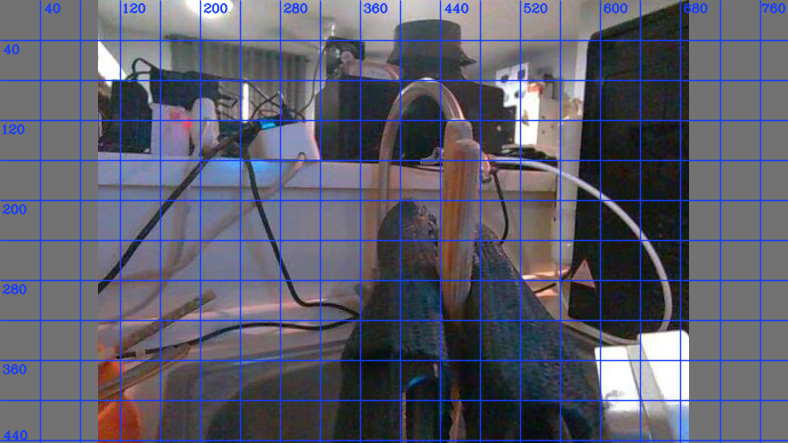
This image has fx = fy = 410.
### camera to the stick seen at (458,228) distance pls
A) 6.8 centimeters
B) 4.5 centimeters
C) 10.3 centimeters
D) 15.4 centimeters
A)

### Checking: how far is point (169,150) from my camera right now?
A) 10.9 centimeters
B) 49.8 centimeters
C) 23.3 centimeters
B)

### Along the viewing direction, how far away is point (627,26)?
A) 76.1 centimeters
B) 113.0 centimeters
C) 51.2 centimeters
C)

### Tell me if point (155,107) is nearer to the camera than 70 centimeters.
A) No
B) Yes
B)

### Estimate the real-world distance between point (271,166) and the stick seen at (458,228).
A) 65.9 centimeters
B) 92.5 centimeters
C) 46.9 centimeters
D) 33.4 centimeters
C)

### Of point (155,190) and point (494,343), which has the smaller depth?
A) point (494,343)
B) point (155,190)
A)

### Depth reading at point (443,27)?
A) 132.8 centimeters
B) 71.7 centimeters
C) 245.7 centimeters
B)

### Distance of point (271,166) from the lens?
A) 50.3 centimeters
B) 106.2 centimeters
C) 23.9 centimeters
A)

